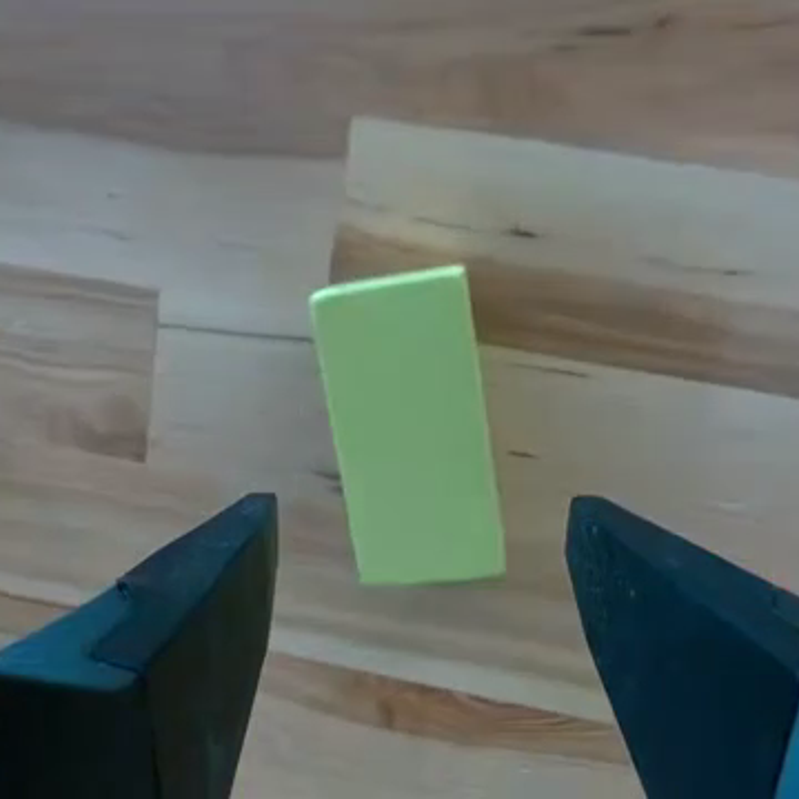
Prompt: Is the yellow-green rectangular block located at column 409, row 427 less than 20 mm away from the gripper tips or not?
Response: no

